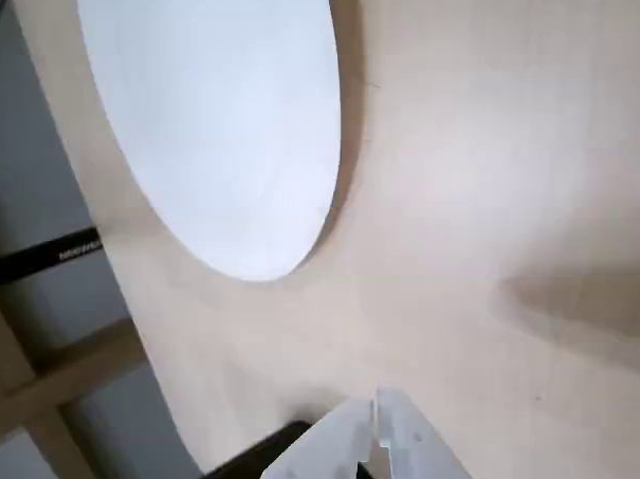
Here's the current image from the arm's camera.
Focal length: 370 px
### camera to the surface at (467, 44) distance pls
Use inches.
4.1 inches

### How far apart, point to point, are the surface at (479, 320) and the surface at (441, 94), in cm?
7.2 centimeters

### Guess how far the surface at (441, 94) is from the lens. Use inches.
4.4 inches

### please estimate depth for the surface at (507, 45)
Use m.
0.098 meters

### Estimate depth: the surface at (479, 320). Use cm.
12.6 centimeters

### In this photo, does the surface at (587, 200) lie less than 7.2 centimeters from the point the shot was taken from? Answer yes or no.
no

